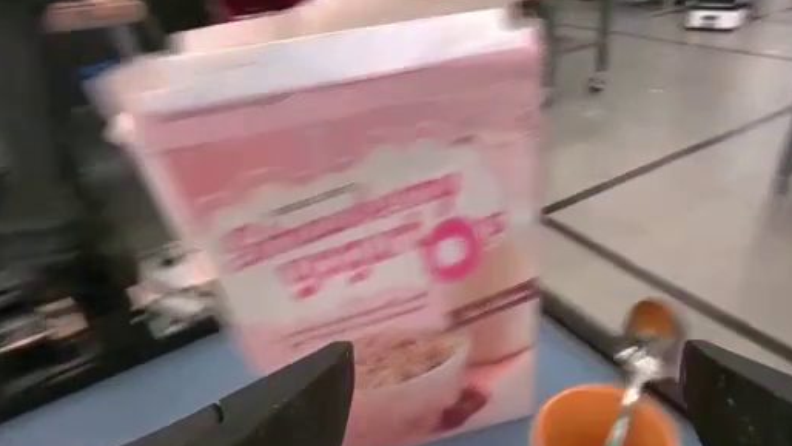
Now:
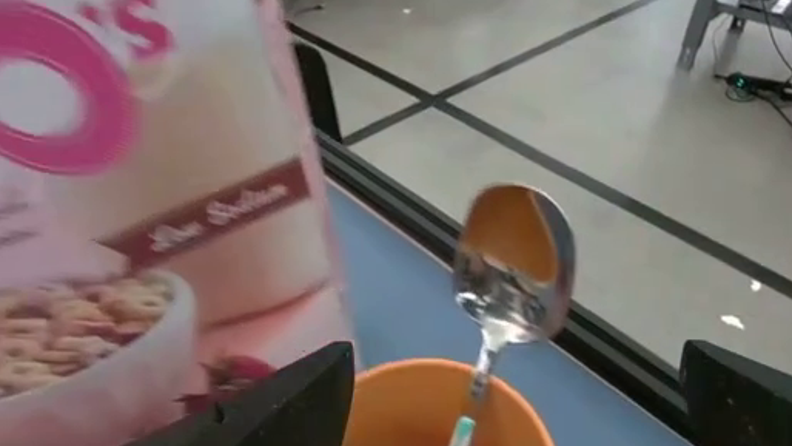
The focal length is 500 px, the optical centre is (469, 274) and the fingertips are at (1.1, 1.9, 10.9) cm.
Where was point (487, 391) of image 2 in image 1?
[634, 407]
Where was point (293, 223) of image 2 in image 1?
[522, 311]
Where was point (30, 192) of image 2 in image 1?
[433, 288]
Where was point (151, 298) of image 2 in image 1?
[453, 344]
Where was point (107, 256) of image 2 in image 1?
[446, 320]
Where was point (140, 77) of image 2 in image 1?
[487, 243]
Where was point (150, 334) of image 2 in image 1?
[444, 364]
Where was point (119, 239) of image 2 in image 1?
[453, 312]
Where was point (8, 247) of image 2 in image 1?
[416, 311]
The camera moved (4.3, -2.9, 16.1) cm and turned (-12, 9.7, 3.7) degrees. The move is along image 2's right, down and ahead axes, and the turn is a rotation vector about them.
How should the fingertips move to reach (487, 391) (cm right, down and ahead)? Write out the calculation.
In image 1: (634, 407)
Lens distortion: small
Corrected for the turn = (634, 407) rotated by (12, -9.7, -3.7) degrees = (545, 289)
Disparity in y = 289 − 391 = -102 px
Pixels from centre = 289 − 274 = 15 px
Depth = (focal length × move down − pixels from centre × move ahead) ÷ disparity = (500 × (-2.9) − 15 × 16.1) ÷ (-102) = (-1450 − 241.5) ÷ (-102) = -1691.5 ÷ (-102) = 16.6 cm
Right of the camera = (x − centre x) × depth ÷ focal length = (487 − 469) × 16.6 ÷ 500 = 0.6 cm
Down from the camera = (y − centre y) × depth ÷ focal length = (391 − 274) × 16.6 ÷ 500 = 3.9 cm
Offset = (right, down, depth) − fingertips = (0.6, 3.9, 16.6) − (1.1, 1.9, 10.9) = (-0.5, 2.0, 5.7) cm
Between the fingers? no
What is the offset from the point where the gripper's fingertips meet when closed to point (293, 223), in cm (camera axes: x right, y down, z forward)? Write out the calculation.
In image 1: (522, 311)
Lens distortion: small
Corrected for the turn = (522, 311) rotated by (12, -9.7, -3.7) degrees = (436, 205)
Disparity in x = 436 − 293 = 143 px
Pixels from centre = 436 − 469 = -33 px
Depth = (focal length × move right − pixels from centre × move ahead) ÷ disparity = (500 × 4.3 − (-33) × 16.1) ÷ 143 = (2150 − (-531.3)) ÷ 143 = 2681.3 ÷ 143 = 18.8 cm
Right of the camera = (x − centre x) × depth ÷ focal length = (293 − 469) × 18.8 ÷ 500 = -6.6 cm
Down from the camera = (y − centre y) × depth ÷ focal length = (223 − 274) × 18.8 ÷ 500 = -1.9 cm
Offset = (right, down, depth) − fingertips = (-6.6, -1.9, 18.8) − (1.1, 1.9, 10.9) = (-7.7, -3.8, 7.9) cm
Between the fingers? no
